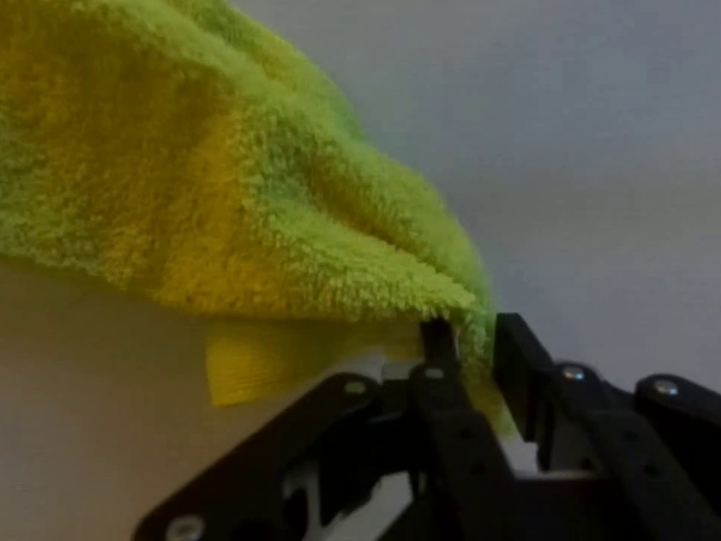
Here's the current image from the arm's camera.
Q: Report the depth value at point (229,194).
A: roughly 0.157 m
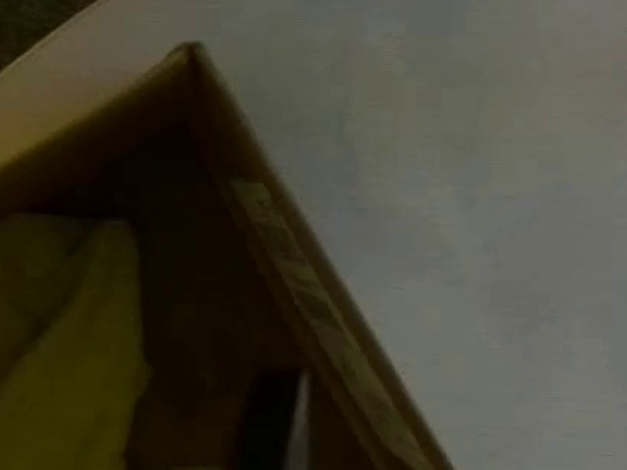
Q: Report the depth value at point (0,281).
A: roughly 0.607 m
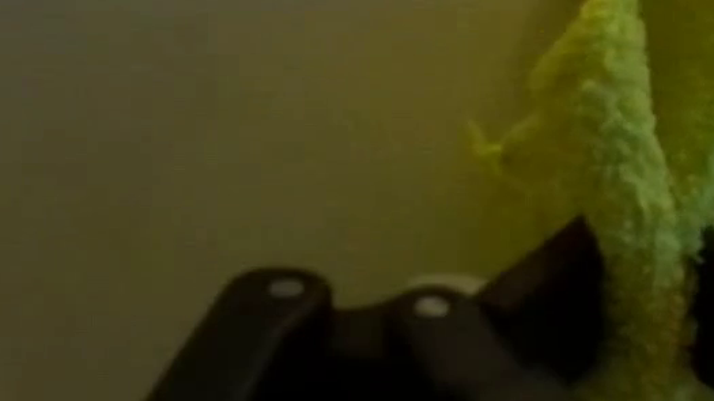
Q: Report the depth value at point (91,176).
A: roughly 0.182 m
